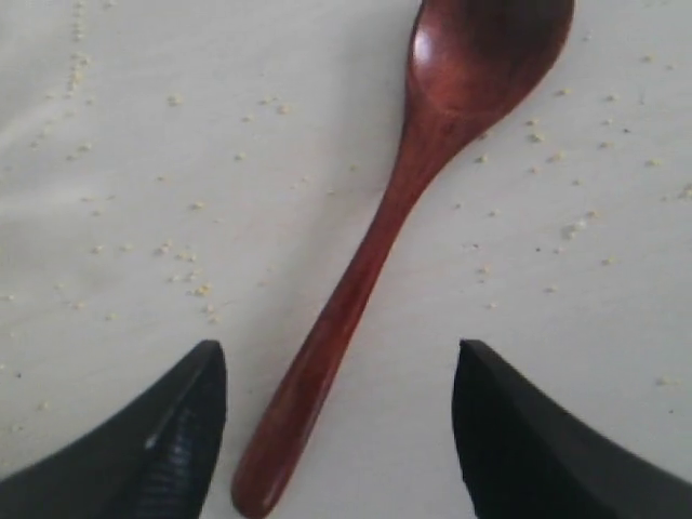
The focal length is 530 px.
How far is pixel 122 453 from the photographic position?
2.88 inches

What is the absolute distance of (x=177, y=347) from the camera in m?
0.17

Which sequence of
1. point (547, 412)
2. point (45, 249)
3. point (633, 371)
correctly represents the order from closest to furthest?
point (547, 412)
point (633, 371)
point (45, 249)

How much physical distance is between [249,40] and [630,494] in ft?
0.52

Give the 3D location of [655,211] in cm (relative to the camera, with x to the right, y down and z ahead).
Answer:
(9.1, -0.7, 15.6)

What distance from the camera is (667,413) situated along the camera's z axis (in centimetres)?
15.2

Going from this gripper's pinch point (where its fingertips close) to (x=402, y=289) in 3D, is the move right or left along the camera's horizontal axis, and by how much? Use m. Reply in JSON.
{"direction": "right", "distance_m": 0.019}

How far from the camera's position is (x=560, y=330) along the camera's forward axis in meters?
0.16

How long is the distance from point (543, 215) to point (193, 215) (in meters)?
0.11

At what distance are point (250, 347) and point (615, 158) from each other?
0.12 metres

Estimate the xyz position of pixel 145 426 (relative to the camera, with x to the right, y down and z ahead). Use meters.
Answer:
(-0.030, 0.028, 0.080)

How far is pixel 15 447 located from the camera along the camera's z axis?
0.17 metres

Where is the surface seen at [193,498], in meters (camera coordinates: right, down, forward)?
(-0.027, 0.047, 0.096)

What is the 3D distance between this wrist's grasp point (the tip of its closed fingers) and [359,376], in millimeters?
43

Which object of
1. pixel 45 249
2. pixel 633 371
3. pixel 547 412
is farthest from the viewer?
pixel 45 249

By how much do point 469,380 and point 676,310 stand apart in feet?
0.28

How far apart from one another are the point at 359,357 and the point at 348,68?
0.295ft

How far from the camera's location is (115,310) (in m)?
0.17

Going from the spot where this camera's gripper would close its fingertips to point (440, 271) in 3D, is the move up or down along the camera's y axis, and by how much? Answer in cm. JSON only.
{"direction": "up", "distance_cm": 2.1}

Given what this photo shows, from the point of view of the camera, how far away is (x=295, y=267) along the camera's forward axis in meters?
0.17

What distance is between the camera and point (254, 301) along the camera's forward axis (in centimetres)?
16.6

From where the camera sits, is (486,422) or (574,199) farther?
(574,199)

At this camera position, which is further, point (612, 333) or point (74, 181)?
point (74, 181)

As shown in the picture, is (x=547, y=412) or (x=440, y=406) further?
(x=440, y=406)

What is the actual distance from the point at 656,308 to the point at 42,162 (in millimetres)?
195

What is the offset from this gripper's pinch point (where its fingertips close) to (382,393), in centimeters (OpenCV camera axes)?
(1.2, 1.5, 4.0)

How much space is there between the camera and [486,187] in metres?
0.16
